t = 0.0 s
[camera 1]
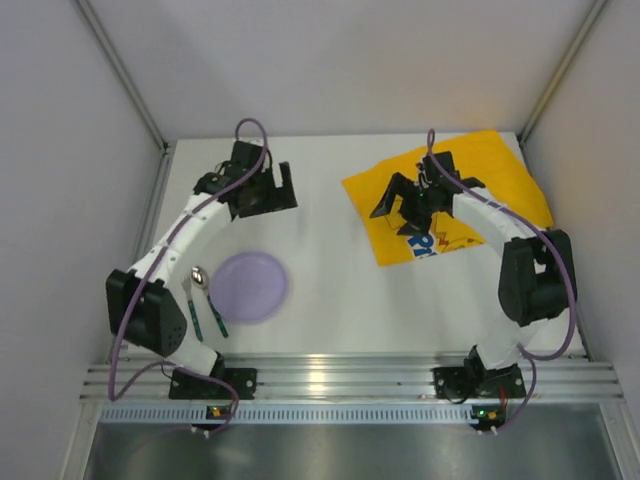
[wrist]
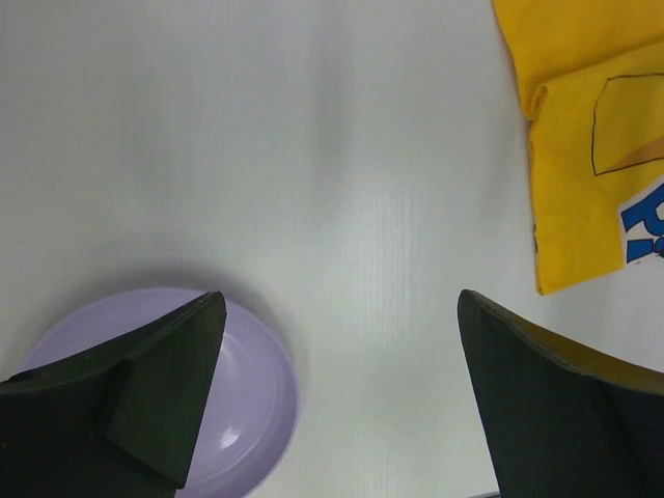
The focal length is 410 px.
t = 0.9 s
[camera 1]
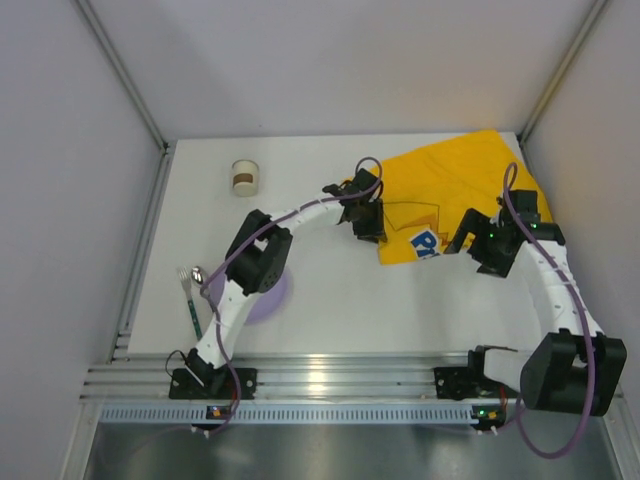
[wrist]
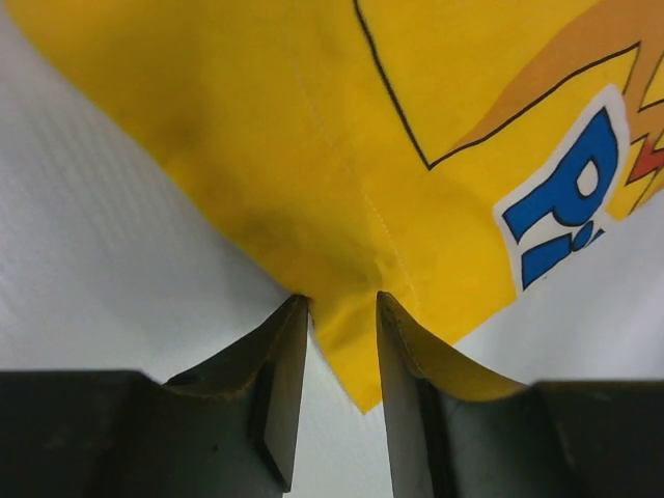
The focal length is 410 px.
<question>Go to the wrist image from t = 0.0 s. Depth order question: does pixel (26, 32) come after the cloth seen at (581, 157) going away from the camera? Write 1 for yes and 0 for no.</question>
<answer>0</answer>
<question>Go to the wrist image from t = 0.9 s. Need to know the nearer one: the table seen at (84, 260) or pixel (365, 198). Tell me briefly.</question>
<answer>The table seen at (84, 260).</answer>
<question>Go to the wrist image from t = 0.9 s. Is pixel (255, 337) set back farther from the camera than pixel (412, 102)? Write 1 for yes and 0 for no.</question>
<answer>0</answer>
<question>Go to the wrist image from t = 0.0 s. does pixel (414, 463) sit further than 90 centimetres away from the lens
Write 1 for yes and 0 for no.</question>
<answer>0</answer>
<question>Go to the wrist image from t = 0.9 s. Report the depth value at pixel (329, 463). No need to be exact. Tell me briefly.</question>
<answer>It's 20 centimetres away.</answer>
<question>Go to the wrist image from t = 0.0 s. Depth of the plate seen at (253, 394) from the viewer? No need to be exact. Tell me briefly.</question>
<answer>It's roughly 33 centimetres from the lens.</answer>
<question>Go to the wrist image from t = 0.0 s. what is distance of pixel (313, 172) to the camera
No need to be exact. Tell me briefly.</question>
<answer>Estimated at 30 centimetres.</answer>
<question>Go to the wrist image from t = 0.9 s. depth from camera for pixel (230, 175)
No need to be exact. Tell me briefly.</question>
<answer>Its depth is about 11 centimetres.</answer>
